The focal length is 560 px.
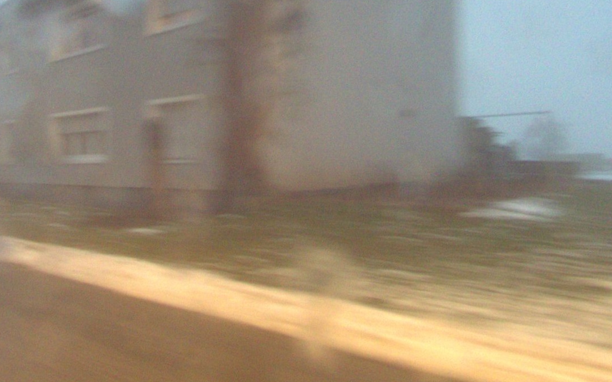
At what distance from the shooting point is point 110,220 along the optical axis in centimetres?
917

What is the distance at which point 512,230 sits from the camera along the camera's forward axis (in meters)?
7.28

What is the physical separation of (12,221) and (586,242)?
883 centimetres

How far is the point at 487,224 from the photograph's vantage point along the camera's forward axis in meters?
7.48

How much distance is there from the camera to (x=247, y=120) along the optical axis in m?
10.1

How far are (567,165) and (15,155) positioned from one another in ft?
52.2

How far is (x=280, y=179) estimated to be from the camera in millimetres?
11073

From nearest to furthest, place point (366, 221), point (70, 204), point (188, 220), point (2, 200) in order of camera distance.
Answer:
point (366, 221)
point (188, 220)
point (70, 204)
point (2, 200)

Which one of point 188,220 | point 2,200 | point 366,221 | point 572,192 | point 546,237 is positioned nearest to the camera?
point 546,237

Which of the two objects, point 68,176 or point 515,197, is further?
point 68,176

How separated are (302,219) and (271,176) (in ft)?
9.11

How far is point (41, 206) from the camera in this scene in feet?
39.5

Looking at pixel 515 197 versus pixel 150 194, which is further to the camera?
pixel 150 194

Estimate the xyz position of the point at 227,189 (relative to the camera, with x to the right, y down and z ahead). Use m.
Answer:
(-1.44, -0.02, 10.14)

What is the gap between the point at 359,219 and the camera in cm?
806

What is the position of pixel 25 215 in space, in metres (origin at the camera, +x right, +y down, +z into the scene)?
(-5.66, 0.52, 10.80)

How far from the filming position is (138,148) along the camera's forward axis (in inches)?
477

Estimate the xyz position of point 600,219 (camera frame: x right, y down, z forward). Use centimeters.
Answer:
(395, 35, 834)

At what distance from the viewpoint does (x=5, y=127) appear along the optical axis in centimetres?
1650

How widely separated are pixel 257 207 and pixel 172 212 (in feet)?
5.09

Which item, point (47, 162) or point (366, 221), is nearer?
point (366, 221)

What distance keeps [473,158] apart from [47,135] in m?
13.7

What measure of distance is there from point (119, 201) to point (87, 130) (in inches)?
95.6
